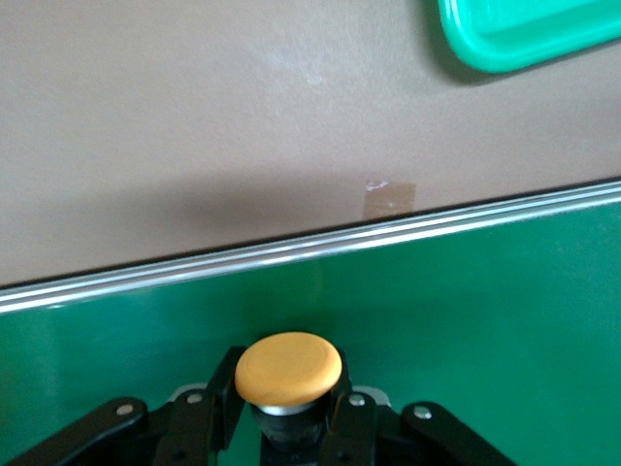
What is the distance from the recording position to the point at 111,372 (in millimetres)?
162

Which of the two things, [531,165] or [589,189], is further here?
[531,165]

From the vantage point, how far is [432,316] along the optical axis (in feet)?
0.536

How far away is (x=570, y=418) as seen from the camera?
0.181m

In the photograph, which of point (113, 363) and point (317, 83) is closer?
point (113, 363)

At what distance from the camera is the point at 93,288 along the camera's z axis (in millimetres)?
157

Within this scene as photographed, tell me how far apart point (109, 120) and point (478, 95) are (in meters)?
0.202

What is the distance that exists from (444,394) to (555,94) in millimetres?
174

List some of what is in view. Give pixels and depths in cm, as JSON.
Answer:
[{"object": "yellow-capped button", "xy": [288, 369], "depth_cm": 13.0}]

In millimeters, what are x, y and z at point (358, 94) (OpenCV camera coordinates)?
(25, -76, 203)

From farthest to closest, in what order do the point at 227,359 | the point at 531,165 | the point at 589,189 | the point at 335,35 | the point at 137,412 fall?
the point at 531,165 > the point at 335,35 > the point at 589,189 > the point at 227,359 > the point at 137,412

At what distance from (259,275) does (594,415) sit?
0.577 ft

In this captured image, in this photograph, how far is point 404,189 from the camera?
0.218 m

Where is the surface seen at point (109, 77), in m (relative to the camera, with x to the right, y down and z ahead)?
(-0.107, -0.082, 0.195)

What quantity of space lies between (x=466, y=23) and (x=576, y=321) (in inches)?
5.78

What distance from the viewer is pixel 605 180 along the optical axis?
222 mm

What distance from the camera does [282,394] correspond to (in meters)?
0.122

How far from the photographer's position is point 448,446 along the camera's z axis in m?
0.095
